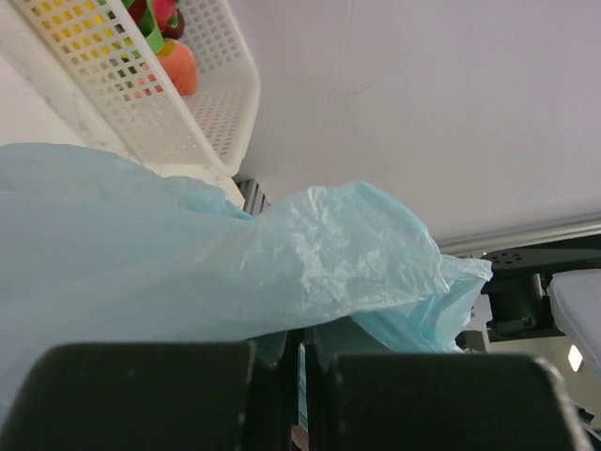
As far as I can tell, the point at column 230, row 85 is 536 mm from the camera.
Between the point at column 391, row 163 and the point at column 386, row 46, the object deeper in the scene is the point at column 391, row 163.
The z-distance from the camera to the point at column 446, row 36 is 506 mm.
The distance from the point at column 391, row 163 to the point at column 446, row 36 is 219 mm.
The estimated depth of the point at column 340, row 60 from the camera is 541 mm.
The image puts the point at column 240, row 170 at a depth of 702 mm.
